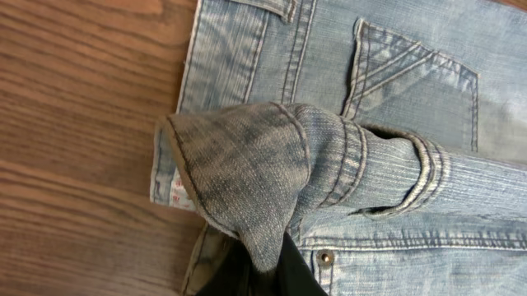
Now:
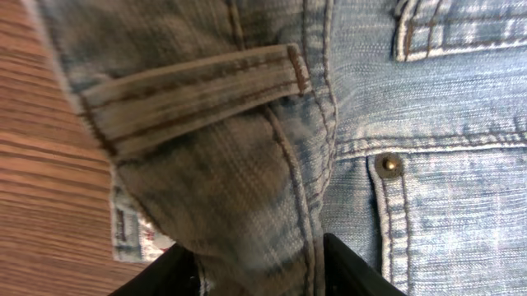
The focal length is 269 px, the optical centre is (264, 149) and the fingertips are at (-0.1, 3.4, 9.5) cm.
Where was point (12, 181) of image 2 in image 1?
[6, 205]
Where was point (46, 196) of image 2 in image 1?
[33, 220]
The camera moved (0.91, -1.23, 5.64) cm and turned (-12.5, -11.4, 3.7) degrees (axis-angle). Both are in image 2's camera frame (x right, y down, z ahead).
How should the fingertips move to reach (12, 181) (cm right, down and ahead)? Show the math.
Same point in image 1: (6, 205)
Lens distortion: small
Without the rotation = (6, 205) rotated by (12.5, 11.4, -3.7) degrees = (99, 154)
Parallax in x = 99 - 12 = 87 px
Pixels from centre = 99 - 264 = -165 px
Depth = (focal length * move right - pixels from centre * move ahead) / parallax = (269 * 0.91 - (-165) * 5.64) / 87 = (244.79 - (-930.6)) / 87 = 1175.39 / 87 = 13.5 cm
Right of the camera: about -12.8 cm
Down from the camera: about 1.7 cm
Offset = (right, down, depth) - fingertips = (-12.8, 1.7, 13.5) - (-0.1, 3.4, 9.5) = (-12.7, -1.7, 4.0) cm
Between the fingers? no
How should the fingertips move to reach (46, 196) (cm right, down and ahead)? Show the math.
Same point in image 1: (33, 220)
Lens distortion: small
Without the rotation = (33, 220) rotated by (12.5, 11.4, -3.7) degrees = (121, 165)
Parallax in x = 121 - 46 = 75 px
Pixels from centre = 121 - 264 = -143 px
Depth = (focal length * move right - pixels from centre * move ahead) / parallax = (269 * 0.91 - (-143) * 5.64) / 75 = (244.79 - (-806.52)) / 75 = 1051.31 / 75 = 14.0 cm
Right of the camera: about -11.6 cm
Down from the camera: about 2.5 cm
Offset = (right, down, depth) - fingertips = (-11.6, 2.5, 14.0) - (-0.1, 3.4, 9.5) = (-11.5, -0.9, 4.5) cm
Between the fingers? no
